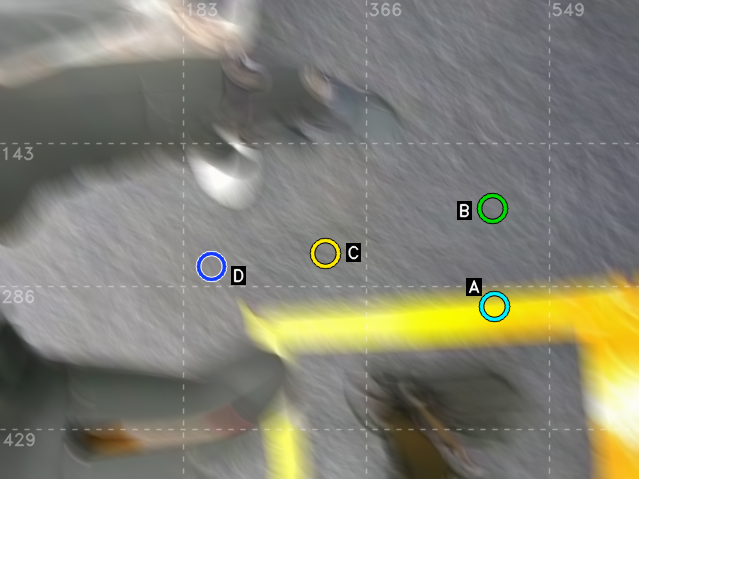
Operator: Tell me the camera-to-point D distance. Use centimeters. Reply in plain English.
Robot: I'd estimate 78.5 centimeters.
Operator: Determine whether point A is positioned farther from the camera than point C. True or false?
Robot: false
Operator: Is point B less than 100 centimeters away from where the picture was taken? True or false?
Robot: true
